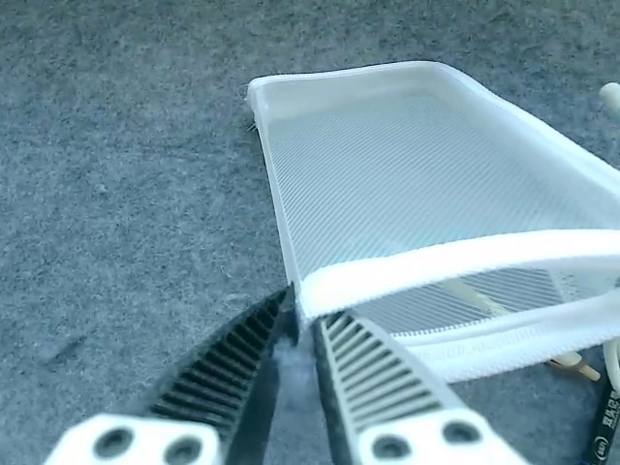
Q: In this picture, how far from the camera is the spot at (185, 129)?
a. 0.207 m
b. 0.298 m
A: b
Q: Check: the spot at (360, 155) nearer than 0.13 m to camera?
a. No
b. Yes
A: a
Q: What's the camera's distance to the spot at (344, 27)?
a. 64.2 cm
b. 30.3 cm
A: b
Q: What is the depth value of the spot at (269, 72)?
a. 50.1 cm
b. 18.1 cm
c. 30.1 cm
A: c
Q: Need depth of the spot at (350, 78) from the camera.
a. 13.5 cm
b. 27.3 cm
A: b
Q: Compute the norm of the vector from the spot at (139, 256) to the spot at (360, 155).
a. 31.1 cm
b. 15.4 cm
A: b
